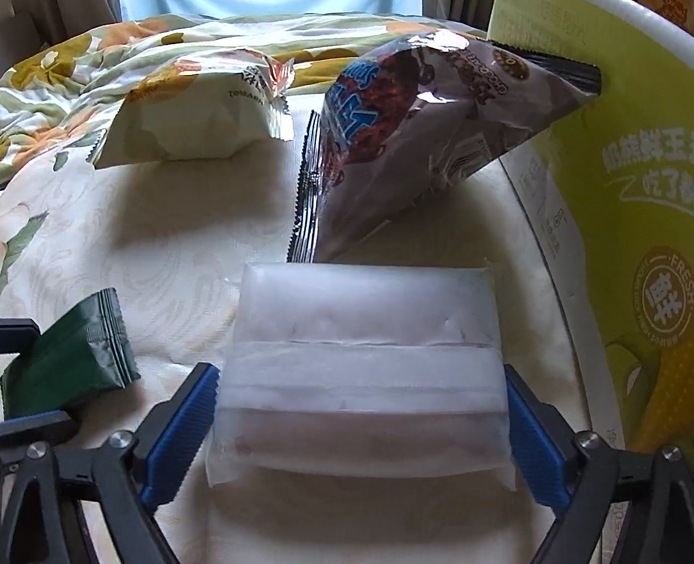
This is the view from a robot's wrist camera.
Of the two, the brown chocolate snack bag seen at (423,137) and the point at (443,234), the farther is the point at (443,234).
Taking depth into account, the brown chocolate snack bag seen at (423,137) and the point at (386,122) are 1.4 centimetres apart.
By my estimate, the frosted white packet seen at (362,369) is 9.1 centimetres from the camera.
The depth of the green packet seen at (70,363) is 9.8 centimetres.
Of the point at (493,178) and the point at (83,379), the camera is farther from the point at (493,178).
